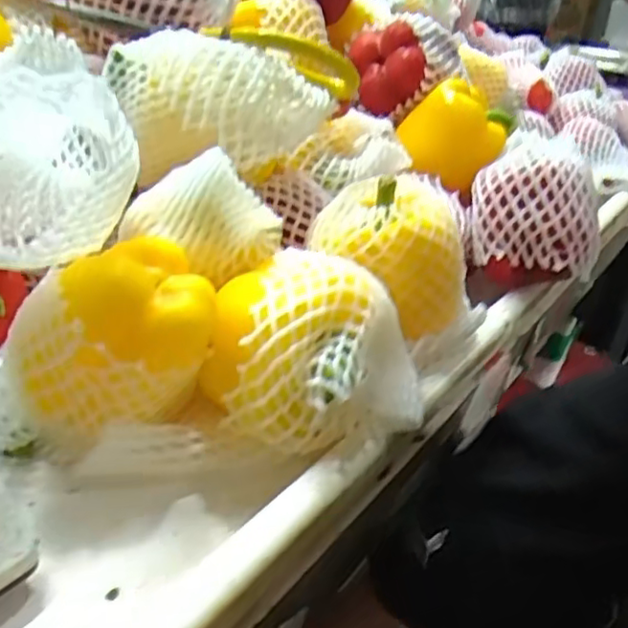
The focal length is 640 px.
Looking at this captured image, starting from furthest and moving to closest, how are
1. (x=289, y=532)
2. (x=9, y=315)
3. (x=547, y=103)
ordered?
(x=547, y=103)
(x=9, y=315)
(x=289, y=532)

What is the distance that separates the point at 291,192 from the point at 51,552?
0.264 m

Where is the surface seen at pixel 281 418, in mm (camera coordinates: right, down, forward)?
(-15, 49, 301)

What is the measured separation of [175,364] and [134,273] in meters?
0.045

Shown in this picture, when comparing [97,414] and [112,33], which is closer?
[97,414]

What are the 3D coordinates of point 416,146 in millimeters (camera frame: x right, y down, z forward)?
(83, -134, 517)

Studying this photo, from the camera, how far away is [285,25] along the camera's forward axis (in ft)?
1.814

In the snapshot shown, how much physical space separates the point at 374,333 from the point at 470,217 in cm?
21.0

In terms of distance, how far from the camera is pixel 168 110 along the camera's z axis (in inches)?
14.90

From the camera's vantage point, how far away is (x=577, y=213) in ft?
1.487

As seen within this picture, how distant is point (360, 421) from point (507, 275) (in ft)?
0.694

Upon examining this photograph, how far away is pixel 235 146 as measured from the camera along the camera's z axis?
38.3 cm

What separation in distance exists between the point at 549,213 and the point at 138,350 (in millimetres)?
310

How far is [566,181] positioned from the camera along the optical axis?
45.5 cm

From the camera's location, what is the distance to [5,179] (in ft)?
1.087

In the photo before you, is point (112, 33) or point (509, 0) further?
point (509, 0)

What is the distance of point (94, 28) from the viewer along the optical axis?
0.454 meters

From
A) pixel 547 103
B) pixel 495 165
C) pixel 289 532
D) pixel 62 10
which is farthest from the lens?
pixel 547 103

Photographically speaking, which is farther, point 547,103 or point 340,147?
point 547,103

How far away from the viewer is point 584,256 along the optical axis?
1.502 ft

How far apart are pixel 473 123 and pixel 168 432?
13.72 inches

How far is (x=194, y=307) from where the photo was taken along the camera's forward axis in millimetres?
292

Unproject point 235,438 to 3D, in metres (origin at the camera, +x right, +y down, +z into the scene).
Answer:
(-0.039, 0.062, 0.321)
